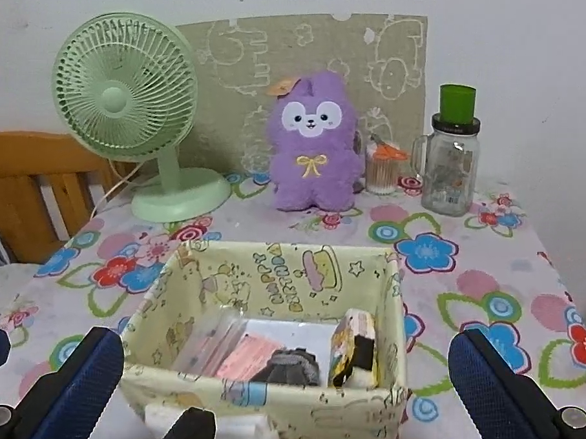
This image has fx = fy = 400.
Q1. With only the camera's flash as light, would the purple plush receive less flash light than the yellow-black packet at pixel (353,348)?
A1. Yes

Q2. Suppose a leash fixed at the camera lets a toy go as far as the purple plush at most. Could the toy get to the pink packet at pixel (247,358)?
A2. Yes

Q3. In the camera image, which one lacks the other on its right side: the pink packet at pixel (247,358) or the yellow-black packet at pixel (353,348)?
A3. The yellow-black packet

